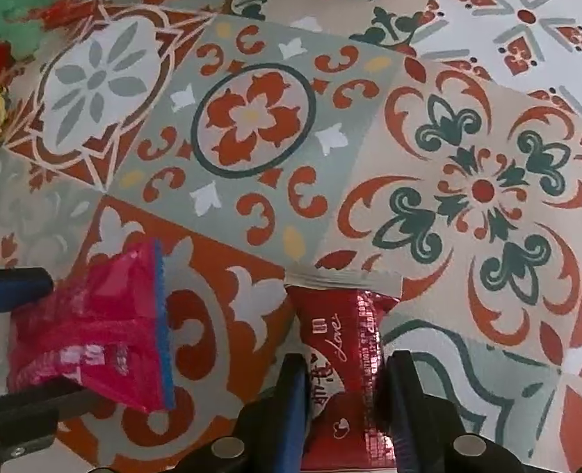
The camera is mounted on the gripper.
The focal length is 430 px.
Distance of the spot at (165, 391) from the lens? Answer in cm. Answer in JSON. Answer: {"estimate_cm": 11.4}
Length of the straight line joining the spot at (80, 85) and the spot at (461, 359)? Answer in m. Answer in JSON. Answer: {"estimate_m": 0.213}
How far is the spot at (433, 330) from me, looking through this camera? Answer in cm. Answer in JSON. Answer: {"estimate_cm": 13.0}
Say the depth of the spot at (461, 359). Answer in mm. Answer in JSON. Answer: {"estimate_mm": 126}
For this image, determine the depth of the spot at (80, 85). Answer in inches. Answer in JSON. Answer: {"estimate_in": 7.6}
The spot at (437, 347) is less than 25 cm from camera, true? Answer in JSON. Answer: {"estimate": true}
